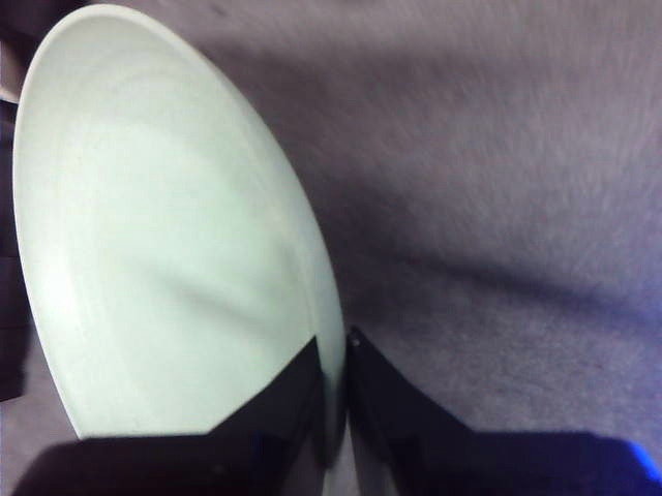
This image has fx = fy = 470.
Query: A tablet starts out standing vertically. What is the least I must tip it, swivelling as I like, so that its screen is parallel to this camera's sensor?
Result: 61 degrees
